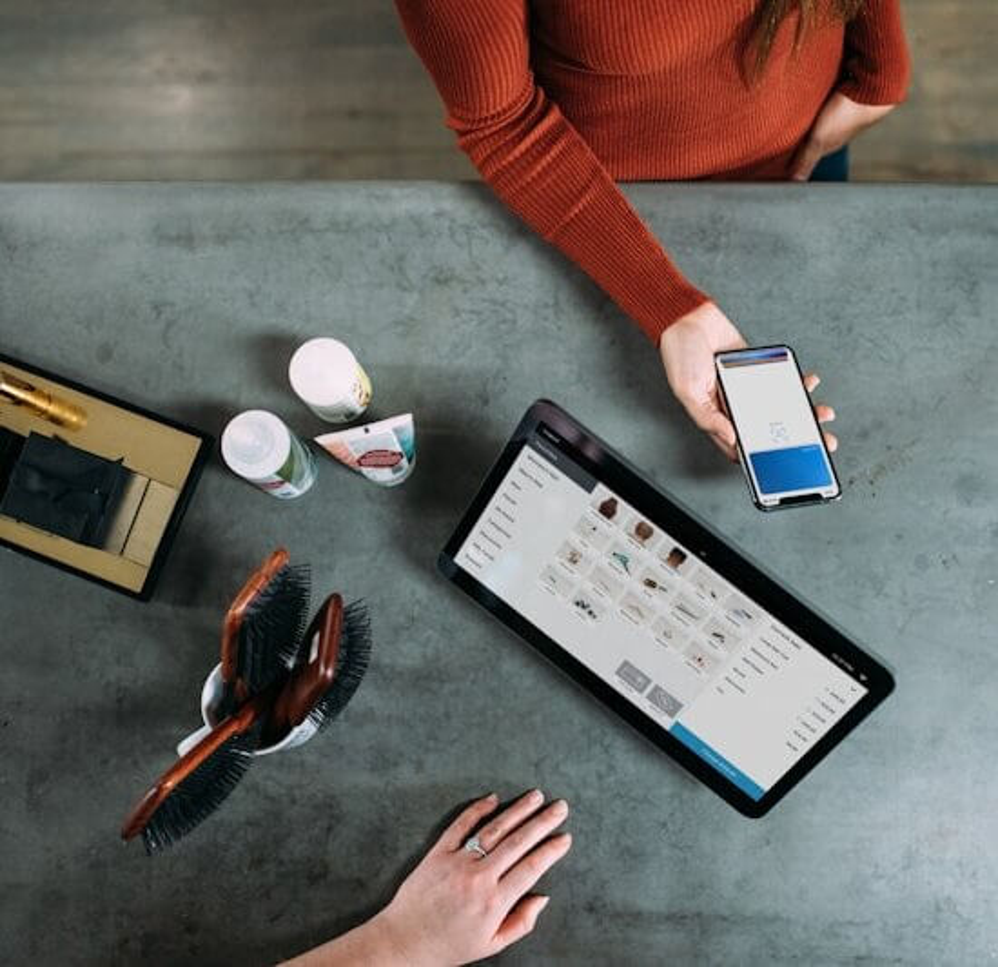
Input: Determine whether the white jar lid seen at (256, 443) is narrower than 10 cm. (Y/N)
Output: Y
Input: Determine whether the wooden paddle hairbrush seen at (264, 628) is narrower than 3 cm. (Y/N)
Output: N
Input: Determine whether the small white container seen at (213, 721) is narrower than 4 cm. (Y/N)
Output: N
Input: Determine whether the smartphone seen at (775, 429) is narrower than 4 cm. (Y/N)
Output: N
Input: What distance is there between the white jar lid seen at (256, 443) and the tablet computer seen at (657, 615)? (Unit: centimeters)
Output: around 36.2 cm
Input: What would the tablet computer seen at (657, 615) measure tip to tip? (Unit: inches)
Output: around 13.9 in
